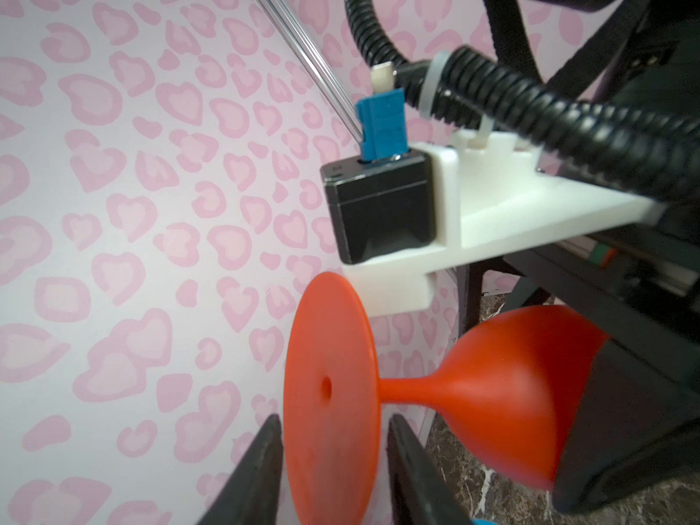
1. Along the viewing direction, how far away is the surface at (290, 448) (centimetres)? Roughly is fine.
11 centimetres.
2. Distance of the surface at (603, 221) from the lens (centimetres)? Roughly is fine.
9 centimetres.
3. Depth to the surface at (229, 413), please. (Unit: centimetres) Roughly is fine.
41 centimetres.
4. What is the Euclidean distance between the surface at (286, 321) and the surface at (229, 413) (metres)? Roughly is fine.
0.15 metres.
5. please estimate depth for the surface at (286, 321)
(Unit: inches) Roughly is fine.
20 inches.
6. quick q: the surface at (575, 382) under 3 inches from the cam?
No.
